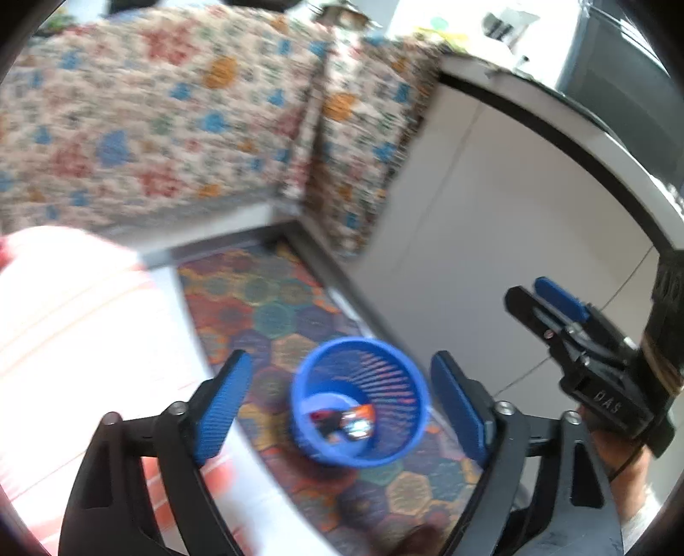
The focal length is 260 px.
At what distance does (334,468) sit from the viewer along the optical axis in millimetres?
522

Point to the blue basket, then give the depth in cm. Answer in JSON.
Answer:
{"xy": [299, 411], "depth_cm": 42.1}

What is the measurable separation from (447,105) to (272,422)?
81.6 cm

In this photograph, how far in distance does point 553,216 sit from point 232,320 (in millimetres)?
821

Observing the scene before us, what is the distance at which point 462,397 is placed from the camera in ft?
0.263

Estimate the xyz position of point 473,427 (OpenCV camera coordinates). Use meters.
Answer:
(0.042, 0.046, 0.068)

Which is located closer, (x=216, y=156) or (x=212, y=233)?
(x=216, y=156)

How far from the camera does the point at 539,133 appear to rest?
29.9cm

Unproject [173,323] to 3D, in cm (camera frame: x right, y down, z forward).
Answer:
(-49.0, 11.5, 66.0)

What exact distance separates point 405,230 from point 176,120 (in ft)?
2.002

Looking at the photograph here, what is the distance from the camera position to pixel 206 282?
793 millimetres

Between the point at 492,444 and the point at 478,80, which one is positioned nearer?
the point at 492,444

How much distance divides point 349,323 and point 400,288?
0.238m

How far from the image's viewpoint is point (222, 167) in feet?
2.001

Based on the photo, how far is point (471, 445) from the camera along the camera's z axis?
6.7cm

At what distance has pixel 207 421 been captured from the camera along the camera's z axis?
0.069 meters

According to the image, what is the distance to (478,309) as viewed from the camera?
20.01 inches

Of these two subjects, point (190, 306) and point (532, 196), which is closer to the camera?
point (532, 196)
